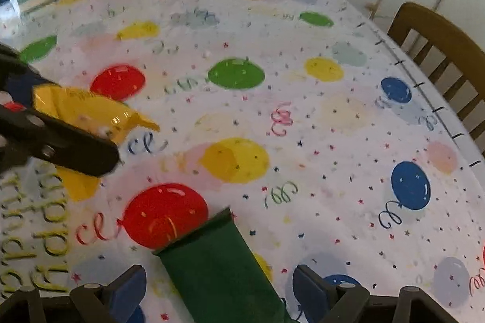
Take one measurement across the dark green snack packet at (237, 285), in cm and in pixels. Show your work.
Real span ≈ 4.7 cm
Edges: (191, 315), (263, 269)
Span in pixels = √((263 - 191)² + (315 - 269)²) = 85 px
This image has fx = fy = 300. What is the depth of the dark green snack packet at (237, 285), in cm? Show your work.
Depth = focal length × real span / span in pixels = 300 × 4.7 / 85 = 16.6 cm
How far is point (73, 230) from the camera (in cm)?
16.7
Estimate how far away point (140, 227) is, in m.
0.173
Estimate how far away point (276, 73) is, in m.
0.247
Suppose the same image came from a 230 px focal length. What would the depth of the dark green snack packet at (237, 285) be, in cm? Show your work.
Depth = focal length × real span / span in pixels = 230 × 4.7 / 85 = 12.7 cm
